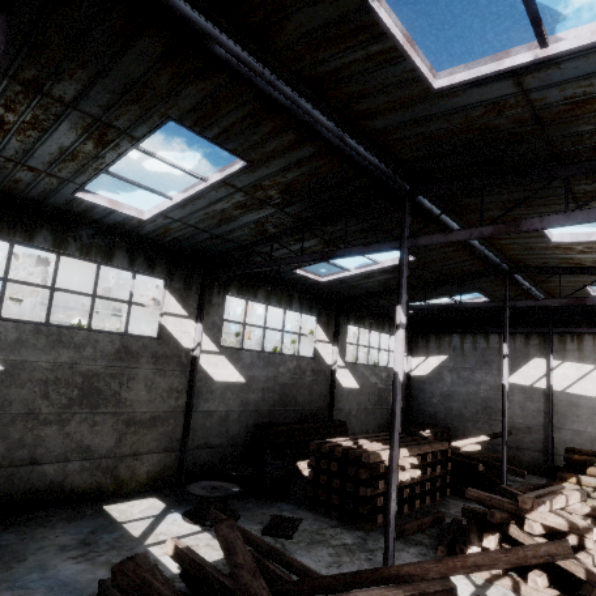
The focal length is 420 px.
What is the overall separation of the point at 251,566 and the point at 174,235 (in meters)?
10.2

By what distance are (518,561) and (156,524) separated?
875cm

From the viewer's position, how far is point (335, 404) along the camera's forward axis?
20491 mm

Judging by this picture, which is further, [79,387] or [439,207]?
[79,387]

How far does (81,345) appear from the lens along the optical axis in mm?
11983

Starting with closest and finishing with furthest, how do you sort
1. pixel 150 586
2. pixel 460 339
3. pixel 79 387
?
pixel 150 586 < pixel 79 387 < pixel 460 339

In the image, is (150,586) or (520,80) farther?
(520,80)

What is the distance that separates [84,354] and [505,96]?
11784 mm

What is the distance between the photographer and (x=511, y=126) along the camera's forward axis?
22.8 ft

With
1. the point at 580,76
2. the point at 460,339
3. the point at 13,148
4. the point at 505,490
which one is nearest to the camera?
the point at 580,76

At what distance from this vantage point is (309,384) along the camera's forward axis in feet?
62.7

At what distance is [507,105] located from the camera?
6.45m

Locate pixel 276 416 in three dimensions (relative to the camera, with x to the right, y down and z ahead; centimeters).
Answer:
(-90, 502, 1747)

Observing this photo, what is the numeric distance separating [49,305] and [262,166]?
23.2ft

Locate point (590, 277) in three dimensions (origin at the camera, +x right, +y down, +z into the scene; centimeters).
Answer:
(1081, -72, 1530)

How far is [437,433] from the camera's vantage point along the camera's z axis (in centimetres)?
2208

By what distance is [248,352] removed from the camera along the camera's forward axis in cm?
1656

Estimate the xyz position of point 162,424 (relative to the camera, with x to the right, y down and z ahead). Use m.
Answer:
(-4.43, 4.17, 13.66)

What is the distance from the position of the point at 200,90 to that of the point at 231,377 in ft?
35.8

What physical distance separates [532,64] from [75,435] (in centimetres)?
1314

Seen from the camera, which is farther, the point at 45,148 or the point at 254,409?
the point at 254,409

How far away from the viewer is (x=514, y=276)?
16412 mm

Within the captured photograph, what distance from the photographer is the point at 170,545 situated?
713 cm
